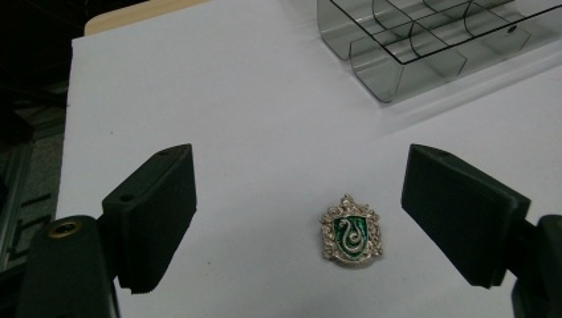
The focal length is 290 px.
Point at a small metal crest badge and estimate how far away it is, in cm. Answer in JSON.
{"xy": [350, 221], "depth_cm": 16.4}
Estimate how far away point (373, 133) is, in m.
0.212
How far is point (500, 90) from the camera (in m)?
0.223
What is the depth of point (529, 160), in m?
0.187
